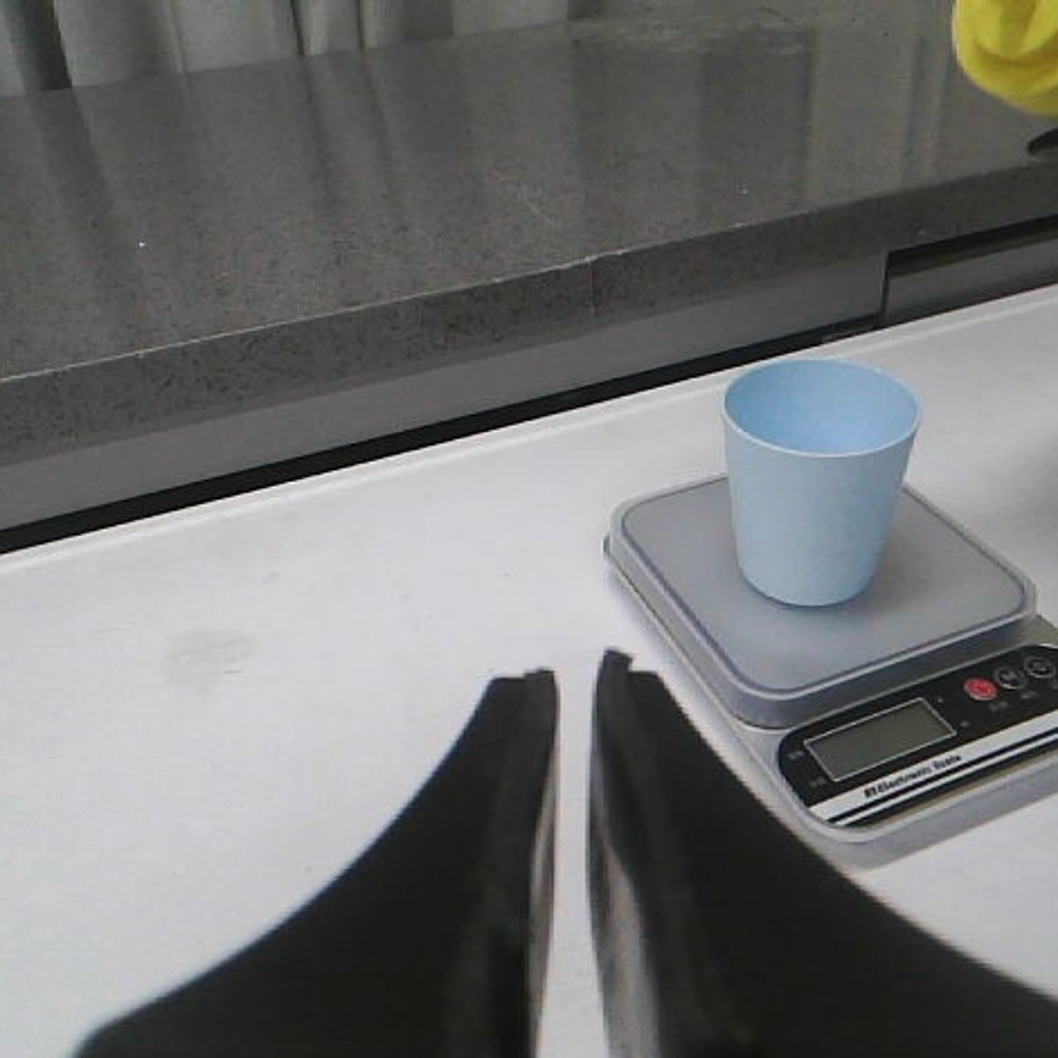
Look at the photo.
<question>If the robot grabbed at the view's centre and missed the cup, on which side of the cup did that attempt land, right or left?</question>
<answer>Left.</answer>
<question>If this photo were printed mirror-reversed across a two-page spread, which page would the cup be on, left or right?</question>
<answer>Left.</answer>
